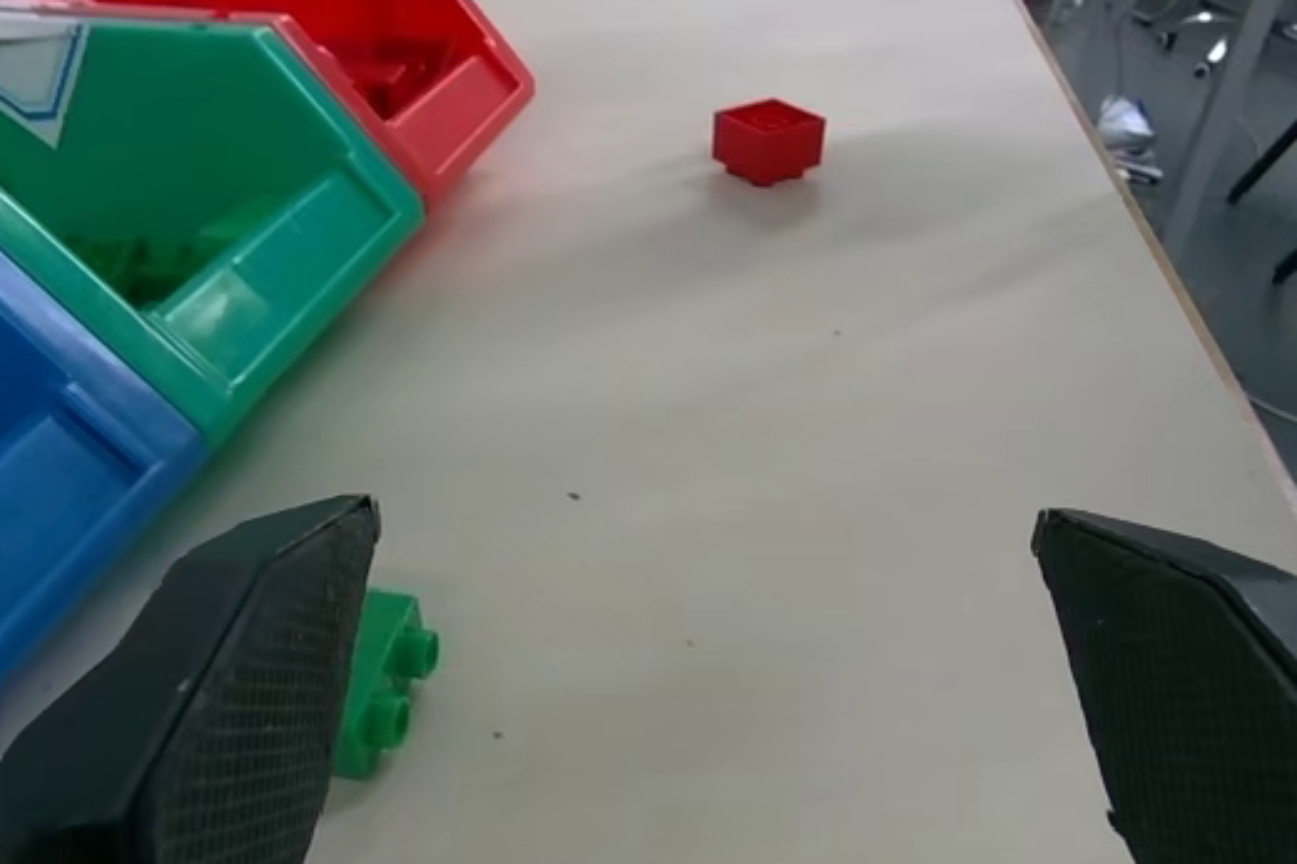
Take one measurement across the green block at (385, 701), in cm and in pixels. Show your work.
Actual span ≈ 3.1 cm
Edge pixels: (372, 773), (407, 595)
Span in pixels = √((407 − 372)² + (773 − 595)²) = 181 px
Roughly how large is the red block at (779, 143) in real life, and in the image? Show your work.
Actual span ≈ 4.0 cm
Edge pixels: (713, 143), (820, 143)
Span in pixels = 820 − 713 = 107 px
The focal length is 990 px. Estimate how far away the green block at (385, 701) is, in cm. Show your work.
Depth = focal length × actual span / span in pixels = 990 × 3.1 / 181 = 17.0 cm
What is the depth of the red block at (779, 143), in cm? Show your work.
Depth = focal length × actual span / span in pixels = 990 × 4.0 / 107 = 37.0 cm
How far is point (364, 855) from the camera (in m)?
0.156
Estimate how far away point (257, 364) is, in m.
0.215
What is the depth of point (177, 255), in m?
0.291
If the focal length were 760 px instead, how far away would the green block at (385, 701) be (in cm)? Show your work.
Depth = focal length × actual span / span in pixels = 760 × 3.1 / 181 = 13.0 cm
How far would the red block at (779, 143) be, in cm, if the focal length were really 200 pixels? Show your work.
Depth = focal length × actual span / span in pixels = 200 × 4.0 / 107 = 7.5 cm
